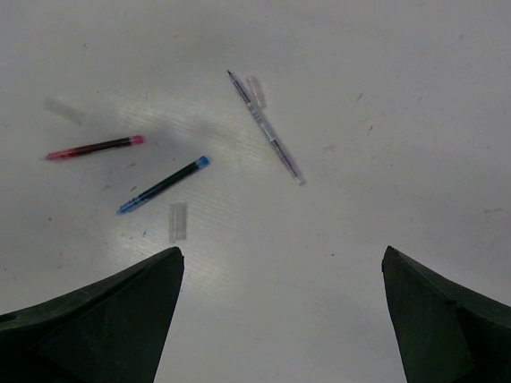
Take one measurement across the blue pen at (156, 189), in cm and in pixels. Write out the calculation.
Actual size ~ 12.0 cm
Endpoints: (117, 213), (208, 158)
Apparent size = sqrt((208 - 117)**2 + (213 - 158)**2) = 106 px
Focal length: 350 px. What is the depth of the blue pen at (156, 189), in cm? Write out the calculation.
Depth = focal length * actual size / apparent size = 350 * 12.0 / 106 = 39.6 cm
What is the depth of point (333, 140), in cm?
37.2
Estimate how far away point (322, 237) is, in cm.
37.3
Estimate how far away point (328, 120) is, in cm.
37.3
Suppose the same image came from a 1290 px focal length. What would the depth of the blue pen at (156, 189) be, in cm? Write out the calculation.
Depth = focal length * actual size / apparent size = 1290 * 12.0 / 106 = 146.0 cm
